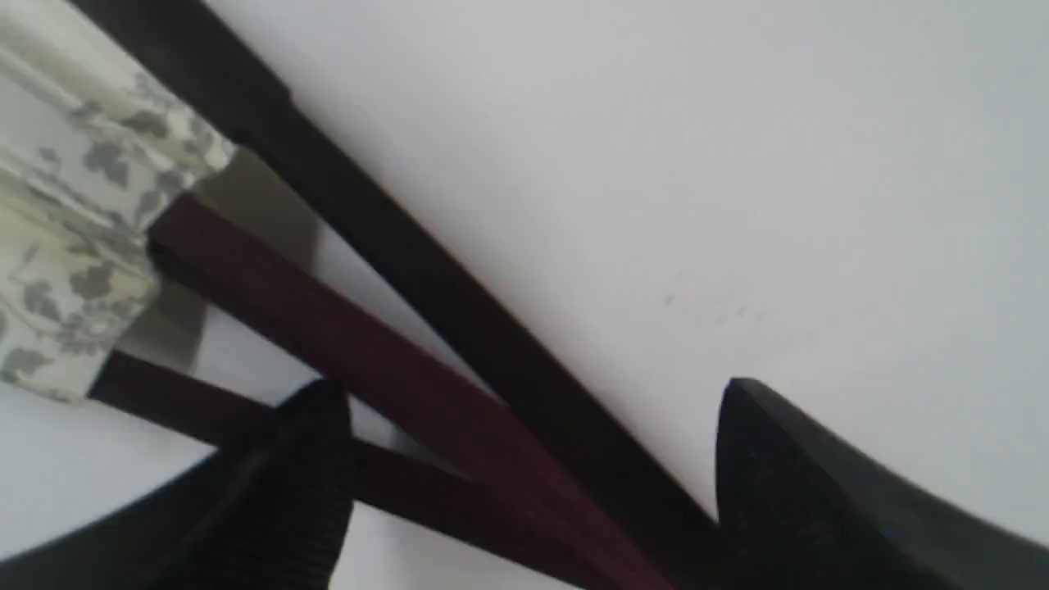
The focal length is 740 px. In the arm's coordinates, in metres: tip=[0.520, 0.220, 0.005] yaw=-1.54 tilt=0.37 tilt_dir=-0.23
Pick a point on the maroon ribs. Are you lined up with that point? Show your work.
Maroon ribs: pixel (328, 328)
Where the gripper would land: (527, 418)
Gap right in the picture ~ -0.034 m
Gap up in the picture ~ 0.017 m
Picture right, in the arm's axes = (cos(yaw), sin(yaw)) = (cos(-1.54), sin(-1.54)) = (0.031, -1.000)
Picture up, in the arm's axes = (-sin(yaw), cos(yaw)) = (1.000, 0.031)
Move = gap right * picture right + gap up * picture up = -0.034 * (0.031, -1.000) + 0.017 * (1.000, 0.031) = (0.016, 0.035) m
Goal = tip + move = (0.520, 0.220) + (0.016, 0.035) = (0.536, 0.255) m
Distance to move = sqrt(0.016**2 + 0.035**2) = 0.038 m
Lined up (within 0.02 m)? 0.038 >= 0.02, so no
